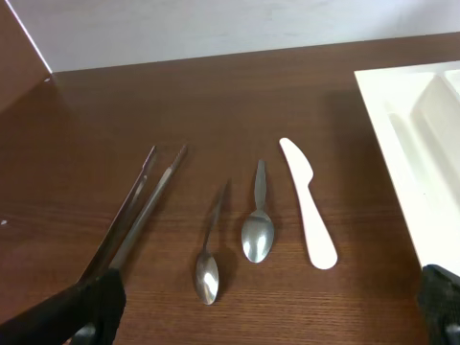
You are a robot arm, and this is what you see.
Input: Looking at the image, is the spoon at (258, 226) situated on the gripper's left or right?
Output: Left.
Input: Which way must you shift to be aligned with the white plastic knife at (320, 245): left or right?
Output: Right.
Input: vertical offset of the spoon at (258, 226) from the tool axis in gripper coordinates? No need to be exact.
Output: Down: 0.09 m.
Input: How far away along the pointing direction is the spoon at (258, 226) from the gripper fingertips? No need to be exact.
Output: 0.15 m.
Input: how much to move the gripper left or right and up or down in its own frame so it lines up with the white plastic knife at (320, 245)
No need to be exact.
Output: Right: 0.04 m, then down: 0.10 m.
